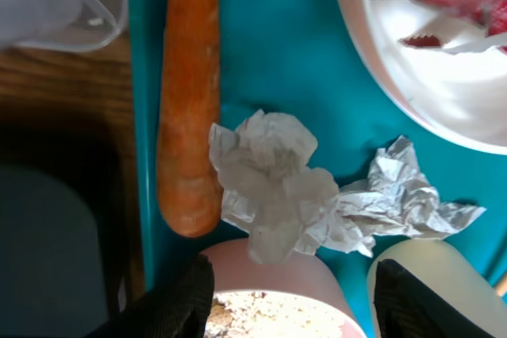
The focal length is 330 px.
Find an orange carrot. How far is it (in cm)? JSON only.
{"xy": [189, 102], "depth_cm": 12.5}
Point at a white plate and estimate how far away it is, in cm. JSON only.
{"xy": [479, 102], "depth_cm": 14.0}
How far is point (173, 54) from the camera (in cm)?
11.9
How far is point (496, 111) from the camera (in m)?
0.132
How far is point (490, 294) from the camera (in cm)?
15.5
